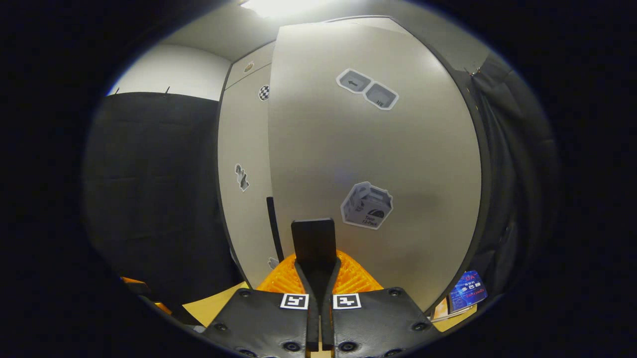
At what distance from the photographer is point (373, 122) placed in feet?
0.509

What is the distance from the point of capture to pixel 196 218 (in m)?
0.906

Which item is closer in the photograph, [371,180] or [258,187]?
[371,180]

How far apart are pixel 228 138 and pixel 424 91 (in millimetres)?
387

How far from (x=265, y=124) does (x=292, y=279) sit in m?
0.274

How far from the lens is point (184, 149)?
2.865 ft

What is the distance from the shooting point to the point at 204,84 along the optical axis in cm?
118.5

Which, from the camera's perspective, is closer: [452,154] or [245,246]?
[452,154]

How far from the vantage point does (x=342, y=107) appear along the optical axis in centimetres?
16.4

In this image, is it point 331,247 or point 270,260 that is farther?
point 270,260

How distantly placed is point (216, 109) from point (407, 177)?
1.404m

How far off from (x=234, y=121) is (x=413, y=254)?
432 mm

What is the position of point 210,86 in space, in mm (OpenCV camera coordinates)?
(-1366, -1361, 1279)

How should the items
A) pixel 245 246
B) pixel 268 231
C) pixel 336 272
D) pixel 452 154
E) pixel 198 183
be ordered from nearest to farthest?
pixel 336 272
pixel 452 154
pixel 268 231
pixel 245 246
pixel 198 183

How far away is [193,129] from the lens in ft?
3.072

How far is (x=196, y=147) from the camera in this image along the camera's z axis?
3.059ft

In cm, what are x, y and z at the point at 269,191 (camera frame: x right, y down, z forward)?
(-8.5, 1.7, 26.3)

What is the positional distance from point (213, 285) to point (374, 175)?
150.7cm

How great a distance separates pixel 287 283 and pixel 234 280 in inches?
54.36

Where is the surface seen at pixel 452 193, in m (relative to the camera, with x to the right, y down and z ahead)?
(0.144, 0.014, 0.130)

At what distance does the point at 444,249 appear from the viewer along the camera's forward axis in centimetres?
13.5

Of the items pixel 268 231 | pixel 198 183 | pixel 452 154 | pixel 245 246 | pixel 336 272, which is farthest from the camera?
pixel 198 183

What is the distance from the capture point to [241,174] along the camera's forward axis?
0.974 feet
